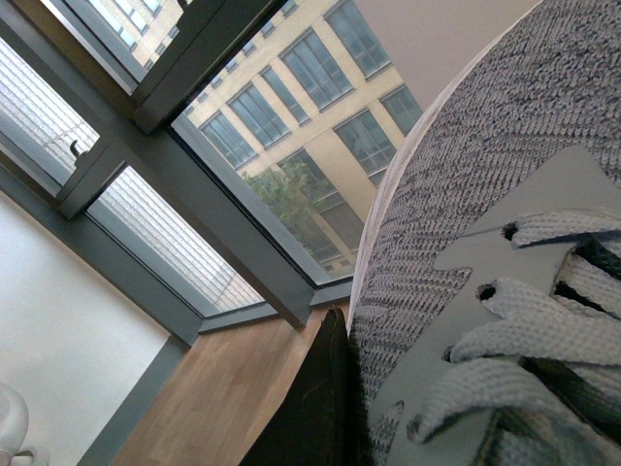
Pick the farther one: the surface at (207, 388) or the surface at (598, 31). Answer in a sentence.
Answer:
The surface at (207, 388) sits farther back.
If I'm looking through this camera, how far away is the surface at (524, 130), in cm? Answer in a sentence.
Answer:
The surface at (524, 130) sits about 8.7 centimetres away.
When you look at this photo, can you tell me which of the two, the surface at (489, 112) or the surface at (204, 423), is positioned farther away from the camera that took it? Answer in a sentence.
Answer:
That would be the surface at (204, 423).
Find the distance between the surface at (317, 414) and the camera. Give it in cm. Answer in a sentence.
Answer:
That's 6.5 centimetres.
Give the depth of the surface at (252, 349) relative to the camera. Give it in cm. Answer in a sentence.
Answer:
Its depth is about 139.8 centimetres.
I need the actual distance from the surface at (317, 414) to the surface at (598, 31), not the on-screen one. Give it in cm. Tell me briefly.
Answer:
Roughly 10.3 centimetres.
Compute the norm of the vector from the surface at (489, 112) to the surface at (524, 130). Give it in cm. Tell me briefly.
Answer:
Just about 1.1 centimetres.
